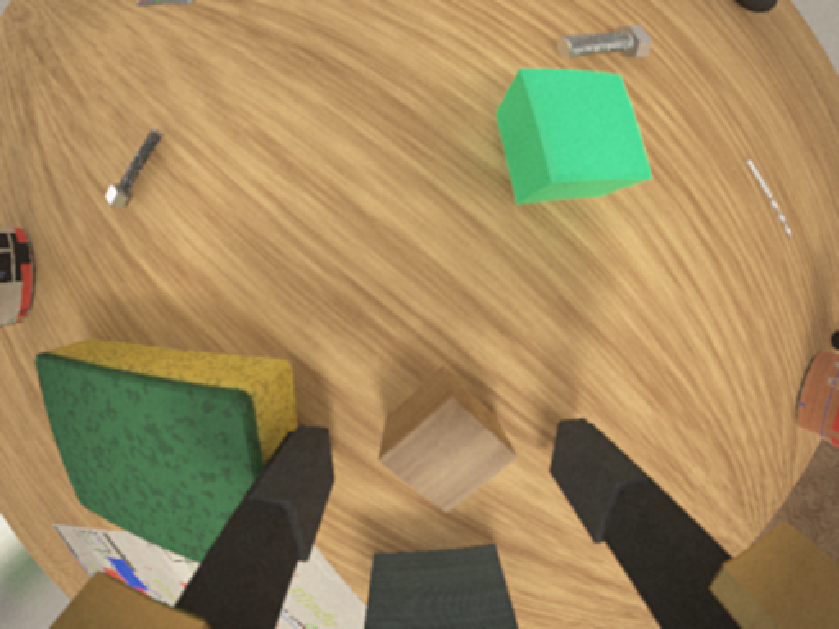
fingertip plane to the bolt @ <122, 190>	0.6cm
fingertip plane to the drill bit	0.6cm
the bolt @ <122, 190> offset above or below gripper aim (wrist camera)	8.7cm up
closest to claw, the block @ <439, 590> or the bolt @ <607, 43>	the block
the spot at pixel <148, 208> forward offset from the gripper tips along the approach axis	1.2cm
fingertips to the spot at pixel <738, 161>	17.1cm
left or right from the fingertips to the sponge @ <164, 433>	left
